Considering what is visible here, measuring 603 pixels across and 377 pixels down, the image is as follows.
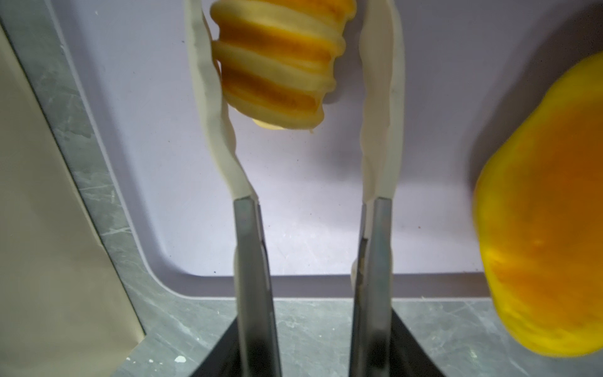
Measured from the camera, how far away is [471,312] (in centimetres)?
15.6

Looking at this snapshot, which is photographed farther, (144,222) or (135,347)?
(135,347)

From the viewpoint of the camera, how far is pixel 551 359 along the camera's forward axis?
15.8 cm

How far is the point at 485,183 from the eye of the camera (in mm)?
110

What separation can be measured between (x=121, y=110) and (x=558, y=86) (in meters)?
0.242

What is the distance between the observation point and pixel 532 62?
0.107m

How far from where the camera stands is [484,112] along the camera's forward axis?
11.7cm

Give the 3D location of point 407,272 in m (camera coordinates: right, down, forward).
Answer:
(0.065, 0.060, 0.150)

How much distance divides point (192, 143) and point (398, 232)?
0.490ft

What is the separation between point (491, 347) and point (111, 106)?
1.051 ft

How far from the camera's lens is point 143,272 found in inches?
7.29

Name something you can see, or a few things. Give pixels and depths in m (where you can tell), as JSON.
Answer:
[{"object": "tray", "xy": [294, 202], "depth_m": 0.145}, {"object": "ridged roll", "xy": [277, 71]}]

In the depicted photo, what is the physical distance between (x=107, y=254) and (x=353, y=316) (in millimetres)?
226

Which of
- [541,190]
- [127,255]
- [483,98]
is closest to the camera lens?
[541,190]

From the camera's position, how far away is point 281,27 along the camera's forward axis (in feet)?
0.278

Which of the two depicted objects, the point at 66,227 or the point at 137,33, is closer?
the point at 137,33

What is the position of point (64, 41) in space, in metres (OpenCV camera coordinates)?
(-0.149, -0.078, 0.125)

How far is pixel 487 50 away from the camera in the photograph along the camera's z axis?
0.356 feet
